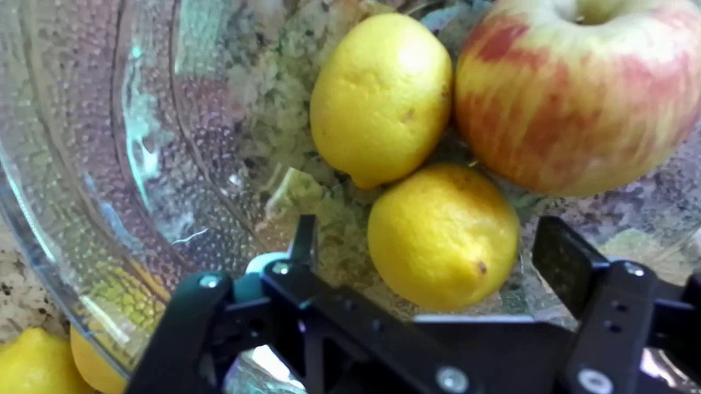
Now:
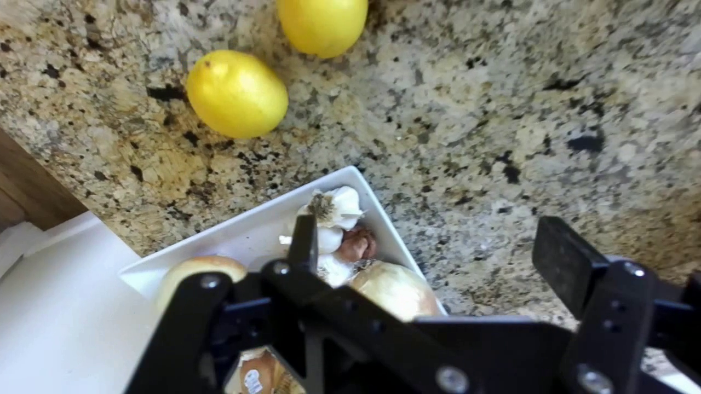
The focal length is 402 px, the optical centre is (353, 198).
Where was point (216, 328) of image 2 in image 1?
on the gripper
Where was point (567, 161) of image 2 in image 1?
out of view
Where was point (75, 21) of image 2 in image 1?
out of view
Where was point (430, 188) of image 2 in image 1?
out of view
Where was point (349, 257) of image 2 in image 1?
out of view
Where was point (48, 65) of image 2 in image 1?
out of view
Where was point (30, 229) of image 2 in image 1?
out of view
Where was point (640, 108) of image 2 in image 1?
out of view
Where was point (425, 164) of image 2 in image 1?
out of view
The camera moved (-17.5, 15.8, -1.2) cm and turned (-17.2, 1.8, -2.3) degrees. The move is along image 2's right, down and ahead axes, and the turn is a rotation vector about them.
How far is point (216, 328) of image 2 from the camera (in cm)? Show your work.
Match in image 1: it moves with the camera, so can't triangulate
Depth ≈ 9.4 cm
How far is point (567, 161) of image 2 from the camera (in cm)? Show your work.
Match in image 1: out of view, so can't triangulate
Depth ≈ 36.3 cm
